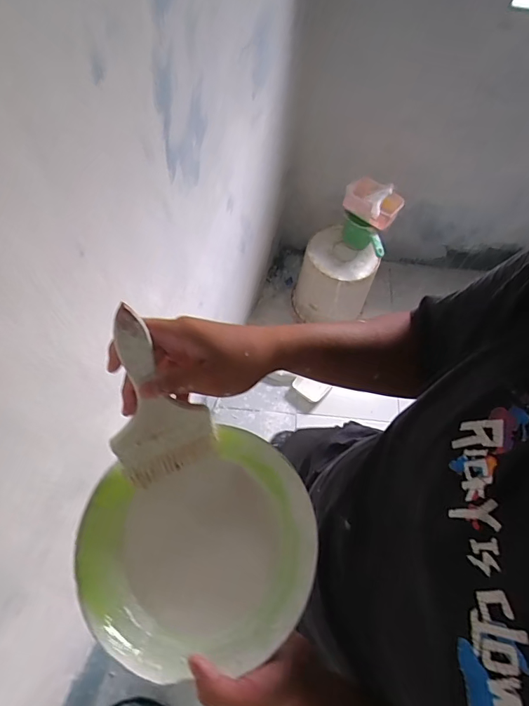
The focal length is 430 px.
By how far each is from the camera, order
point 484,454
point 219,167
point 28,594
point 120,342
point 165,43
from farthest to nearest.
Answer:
point 219,167, point 28,594, point 165,43, point 120,342, point 484,454

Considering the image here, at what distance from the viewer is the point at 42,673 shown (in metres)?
0.77

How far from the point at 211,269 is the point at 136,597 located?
861mm

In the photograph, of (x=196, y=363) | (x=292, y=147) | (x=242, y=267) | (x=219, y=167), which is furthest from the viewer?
(x=292, y=147)

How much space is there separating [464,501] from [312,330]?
0.21 metres

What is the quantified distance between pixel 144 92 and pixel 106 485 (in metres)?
0.45

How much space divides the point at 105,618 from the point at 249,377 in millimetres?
237

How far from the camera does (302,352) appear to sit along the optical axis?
15.94 inches

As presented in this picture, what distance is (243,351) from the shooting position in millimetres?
371

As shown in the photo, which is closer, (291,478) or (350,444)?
(291,478)

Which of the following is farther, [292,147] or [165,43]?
[292,147]

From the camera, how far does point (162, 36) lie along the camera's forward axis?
1.692ft

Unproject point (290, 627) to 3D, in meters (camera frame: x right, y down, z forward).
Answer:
(0.022, 0.233, 0.363)

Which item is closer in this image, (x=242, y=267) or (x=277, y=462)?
(x=277, y=462)

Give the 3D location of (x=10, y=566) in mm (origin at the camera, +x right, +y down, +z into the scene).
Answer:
(-336, 283, 567)

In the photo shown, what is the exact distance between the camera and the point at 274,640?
0.36m

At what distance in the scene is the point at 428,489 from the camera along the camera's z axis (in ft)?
0.96

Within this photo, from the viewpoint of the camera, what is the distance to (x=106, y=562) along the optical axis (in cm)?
39.3

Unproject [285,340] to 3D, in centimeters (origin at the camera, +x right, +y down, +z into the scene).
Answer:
(2.0, -1.2, 39.5)

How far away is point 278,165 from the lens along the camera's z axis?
4.964 ft

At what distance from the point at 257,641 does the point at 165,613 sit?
8.7 cm

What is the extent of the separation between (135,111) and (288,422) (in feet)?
4.35

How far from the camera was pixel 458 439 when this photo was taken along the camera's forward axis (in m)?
0.27
